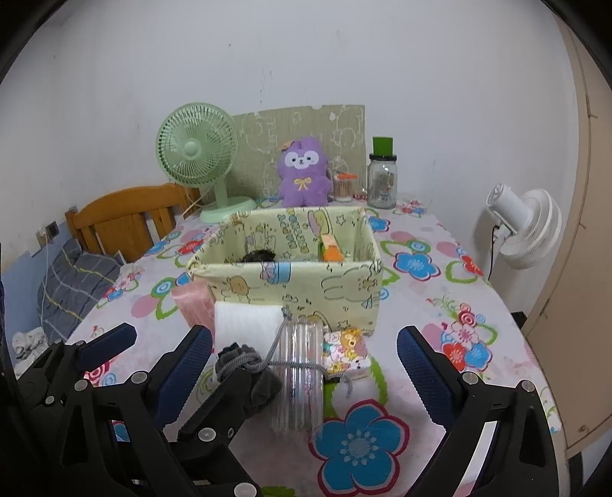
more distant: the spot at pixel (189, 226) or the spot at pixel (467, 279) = spot at pixel (189, 226)
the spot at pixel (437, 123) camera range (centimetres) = 54.7
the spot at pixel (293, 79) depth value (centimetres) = 53.2
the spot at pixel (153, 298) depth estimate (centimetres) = 33.8
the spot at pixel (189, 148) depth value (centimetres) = 44.3
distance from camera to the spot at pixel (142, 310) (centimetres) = 31.1
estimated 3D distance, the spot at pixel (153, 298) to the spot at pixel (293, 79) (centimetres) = 65.9
